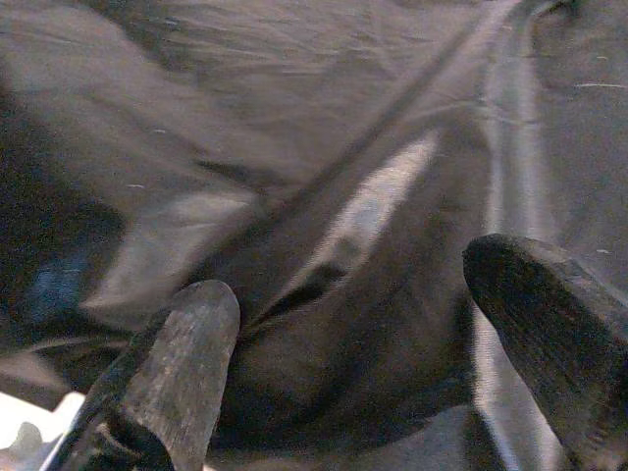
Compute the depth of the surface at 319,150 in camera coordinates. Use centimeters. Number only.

13.8

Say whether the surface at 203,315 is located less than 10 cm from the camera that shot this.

yes

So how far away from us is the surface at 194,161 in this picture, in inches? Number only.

5.1

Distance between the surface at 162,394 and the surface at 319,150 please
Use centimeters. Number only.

9.6

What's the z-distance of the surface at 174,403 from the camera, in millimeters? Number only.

64

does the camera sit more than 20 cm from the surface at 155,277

no

